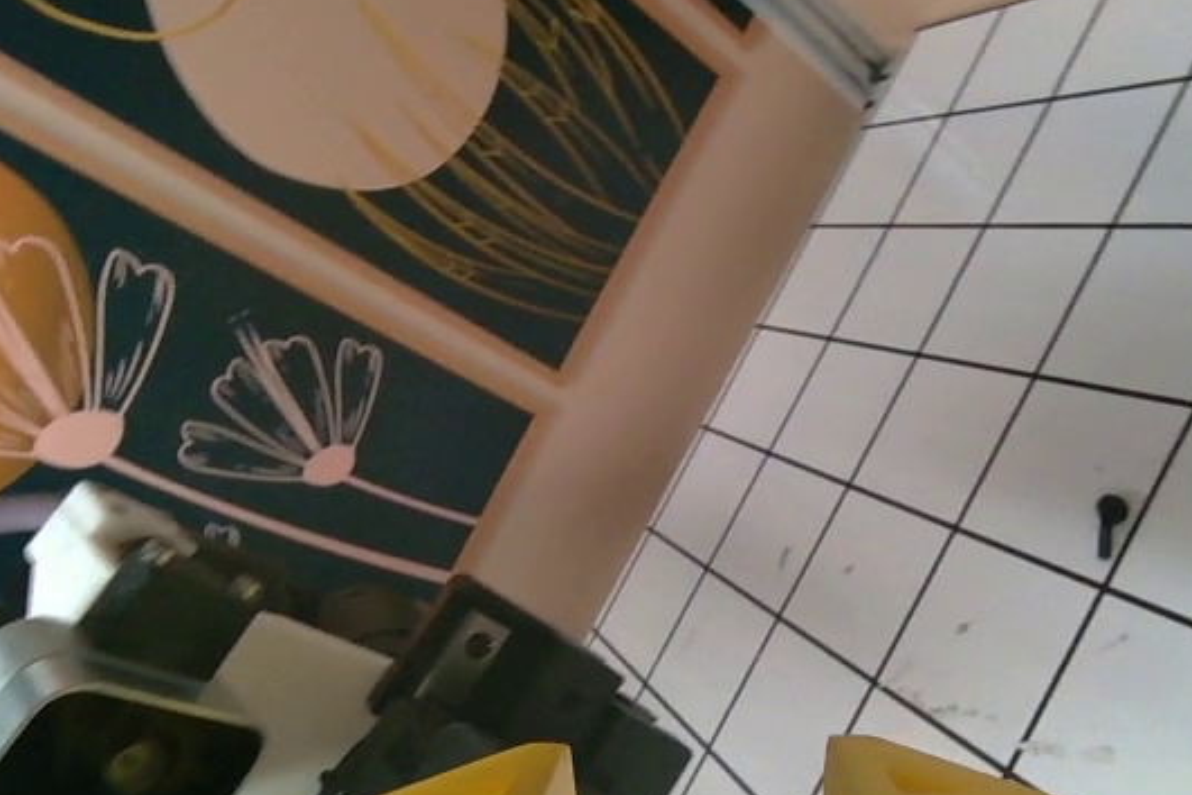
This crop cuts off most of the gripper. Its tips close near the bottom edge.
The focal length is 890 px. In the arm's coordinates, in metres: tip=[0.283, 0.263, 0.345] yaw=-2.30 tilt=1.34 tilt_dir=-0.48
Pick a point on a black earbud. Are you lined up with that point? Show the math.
Black earbud: pixel (1107, 515)
Going straight down, the gripper lands: below the image
Offset right in the image ≈ -0.040 m
Offset up in the image ≈ 0.241 m
Image right, in the arm's axes = (cos(yaw), sin(yaw)) = (cos(-2.30), sin(-2.30)) = (-0.666, -0.746)
Image up, in the arm's axes = (-sin(yaw), cos(yaw)) = (0.746, -0.666)
Move = offset right × image right + offset up × image up = -0.040 × (-0.666, -0.746) + 0.241 × (0.746, -0.666) = (0.206, -0.131) m
New position = tip + move = (0.283, 0.263) + (0.206, -0.131) = (0.489, 0.132) m
Distance to move = √(0.206² + (-0.131)²) = 0.244 m
Lined up (within 0.02 m)? 0.244 ≥ 0.02, so no
